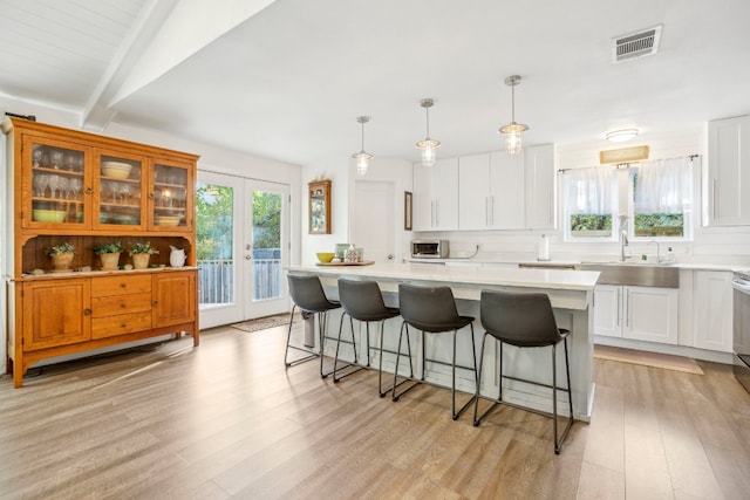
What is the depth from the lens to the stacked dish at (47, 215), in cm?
310.5
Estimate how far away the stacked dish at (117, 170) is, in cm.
351.9
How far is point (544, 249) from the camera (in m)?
4.672
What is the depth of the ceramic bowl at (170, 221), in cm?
393.3
